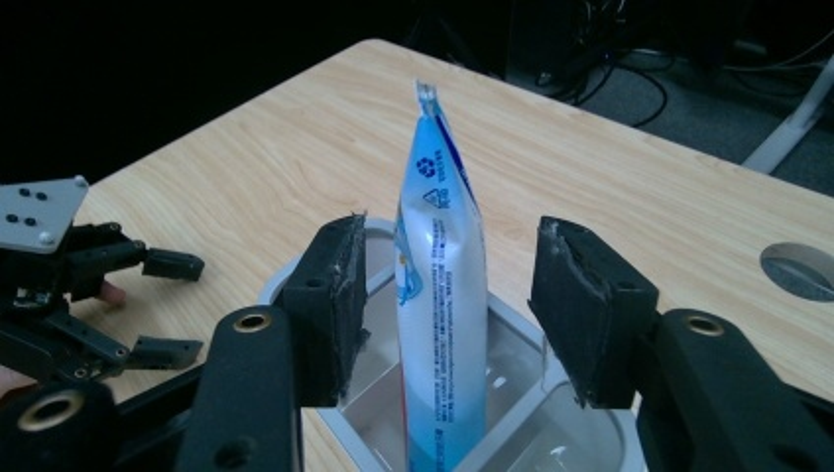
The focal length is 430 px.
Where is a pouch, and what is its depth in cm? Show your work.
Pixel: (439, 294)
Edges: (395, 278), (486, 275)
Size in pixels = sqrt((486 - 395)^2 + (278 - 275)^2) = 91 px
Actual size: about 3.4 cm
Distance = focal length * actual size / size in pixels = 430 * 3.4 / 91 = 16.1 cm
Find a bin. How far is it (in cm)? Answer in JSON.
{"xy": [528, 421], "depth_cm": 14.1}
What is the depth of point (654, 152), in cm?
37.6
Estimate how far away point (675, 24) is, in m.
1.420
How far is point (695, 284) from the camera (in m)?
0.287
